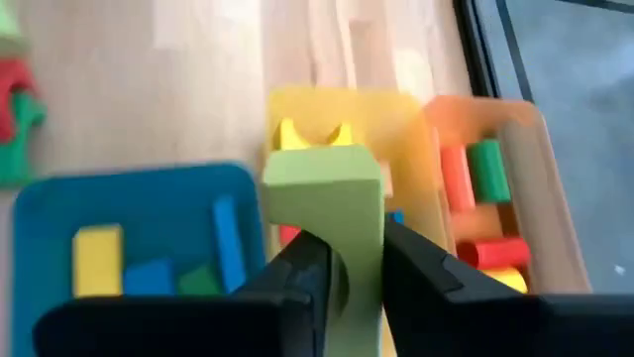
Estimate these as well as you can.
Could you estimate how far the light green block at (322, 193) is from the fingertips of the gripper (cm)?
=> 3.5 centimetres
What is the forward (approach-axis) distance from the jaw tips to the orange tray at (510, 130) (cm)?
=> 22.3 centimetres
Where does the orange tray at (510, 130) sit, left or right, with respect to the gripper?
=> Right
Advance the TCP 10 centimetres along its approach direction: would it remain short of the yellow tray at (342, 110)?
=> Yes
